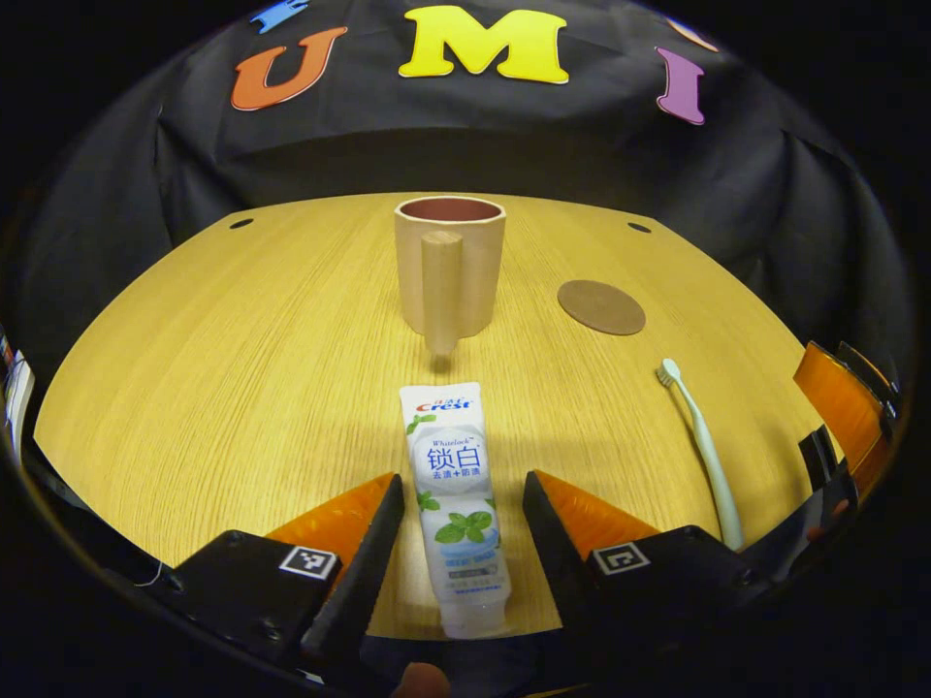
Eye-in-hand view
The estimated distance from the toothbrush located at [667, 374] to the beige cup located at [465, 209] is 0.213 m.
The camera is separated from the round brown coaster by 0.279 m.
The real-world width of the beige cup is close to 0.070 m.
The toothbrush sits 0.200 m from the camera.
